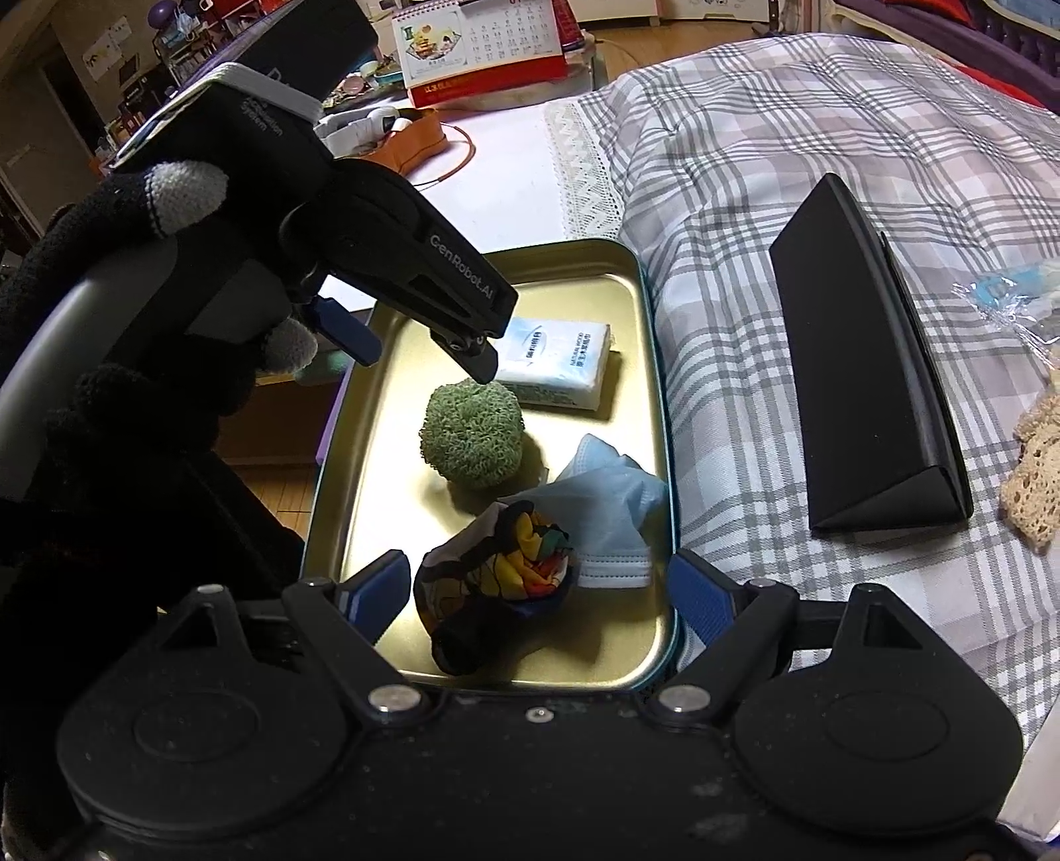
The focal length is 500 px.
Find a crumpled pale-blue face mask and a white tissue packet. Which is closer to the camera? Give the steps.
Crumpled pale-blue face mask: at (613, 510), depth ≈ 22.4 cm
White tissue packet: at (560, 361), depth ≈ 29.1 cm
Comparison: 22.4 < 29.1
Answer: crumpled pale-blue face mask
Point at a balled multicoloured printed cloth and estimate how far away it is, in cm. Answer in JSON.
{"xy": [494, 583], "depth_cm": 20.2}
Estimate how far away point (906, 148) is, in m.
0.263
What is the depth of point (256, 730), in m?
0.043
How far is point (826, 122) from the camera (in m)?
0.296
